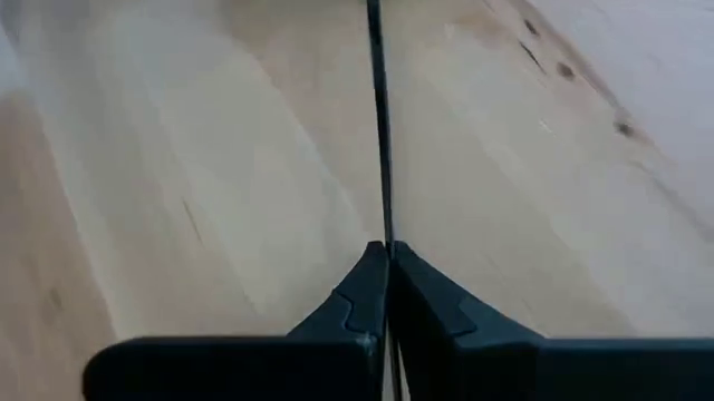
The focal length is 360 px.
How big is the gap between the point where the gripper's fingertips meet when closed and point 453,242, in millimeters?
20

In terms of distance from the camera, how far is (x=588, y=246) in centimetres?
10.6

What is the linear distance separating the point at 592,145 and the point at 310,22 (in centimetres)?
10.9

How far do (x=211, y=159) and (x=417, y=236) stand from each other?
7.7 centimetres

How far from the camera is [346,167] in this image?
121mm

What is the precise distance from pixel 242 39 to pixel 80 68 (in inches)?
2.69

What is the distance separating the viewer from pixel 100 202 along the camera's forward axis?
5.04 inches

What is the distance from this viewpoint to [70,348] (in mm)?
115

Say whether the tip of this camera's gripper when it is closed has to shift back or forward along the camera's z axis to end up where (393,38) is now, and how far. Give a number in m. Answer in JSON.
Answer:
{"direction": "forward", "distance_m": 0.023}

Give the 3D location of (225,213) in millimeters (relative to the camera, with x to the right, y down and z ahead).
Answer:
(-45, 4, 122)

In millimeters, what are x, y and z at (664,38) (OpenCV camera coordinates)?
(103, -55, 121)

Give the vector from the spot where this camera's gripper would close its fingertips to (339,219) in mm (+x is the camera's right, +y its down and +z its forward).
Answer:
(-16, -13, 8)

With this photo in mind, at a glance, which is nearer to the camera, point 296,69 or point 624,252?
point 624,252

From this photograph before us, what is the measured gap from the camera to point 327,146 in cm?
12.4

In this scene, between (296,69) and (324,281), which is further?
(296,69)

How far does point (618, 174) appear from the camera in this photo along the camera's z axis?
111 millimetres

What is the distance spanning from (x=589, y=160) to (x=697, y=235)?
0.116 feet

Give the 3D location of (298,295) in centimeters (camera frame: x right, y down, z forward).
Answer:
(-1.8, 2.9, 11.2)

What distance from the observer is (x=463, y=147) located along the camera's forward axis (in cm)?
11.8

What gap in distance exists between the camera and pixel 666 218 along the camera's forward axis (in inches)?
4.16

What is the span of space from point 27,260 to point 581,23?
0.211 meters

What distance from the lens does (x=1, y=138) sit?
0.140 metres

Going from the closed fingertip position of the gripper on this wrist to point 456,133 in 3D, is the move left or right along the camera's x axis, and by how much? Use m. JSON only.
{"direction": "right", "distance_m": 0.022}

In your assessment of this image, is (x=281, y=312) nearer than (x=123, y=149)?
Yes
